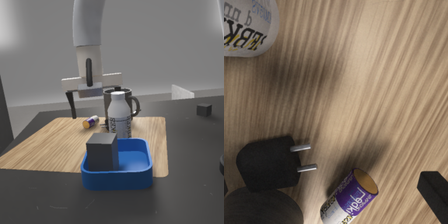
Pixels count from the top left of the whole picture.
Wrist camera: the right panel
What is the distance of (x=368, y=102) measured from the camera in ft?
0.39

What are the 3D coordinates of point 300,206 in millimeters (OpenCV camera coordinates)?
(-36, 95, 150)

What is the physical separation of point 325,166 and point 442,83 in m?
0.11

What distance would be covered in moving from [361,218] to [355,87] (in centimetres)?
13.4

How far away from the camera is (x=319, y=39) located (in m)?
0.10

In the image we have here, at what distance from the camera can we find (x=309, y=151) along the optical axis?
13.0 centimetres

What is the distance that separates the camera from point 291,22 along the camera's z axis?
0.10 metres

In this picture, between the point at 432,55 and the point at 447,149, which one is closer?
the point at 432,55

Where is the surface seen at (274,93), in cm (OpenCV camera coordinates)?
(-4.8, -1.4, 11.4)

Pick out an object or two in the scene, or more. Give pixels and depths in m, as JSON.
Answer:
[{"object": "charger", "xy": [271, 164], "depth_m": 0.102}, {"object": "battery", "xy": [349, 198], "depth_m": 0.117}]

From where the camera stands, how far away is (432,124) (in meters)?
0.13

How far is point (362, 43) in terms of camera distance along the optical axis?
0.345 ft

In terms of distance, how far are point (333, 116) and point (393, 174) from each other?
7.8cm

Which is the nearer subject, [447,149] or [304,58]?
[304,58]

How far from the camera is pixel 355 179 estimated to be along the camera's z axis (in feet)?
0.39

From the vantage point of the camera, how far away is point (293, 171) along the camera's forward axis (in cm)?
11.1

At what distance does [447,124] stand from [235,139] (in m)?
0.18
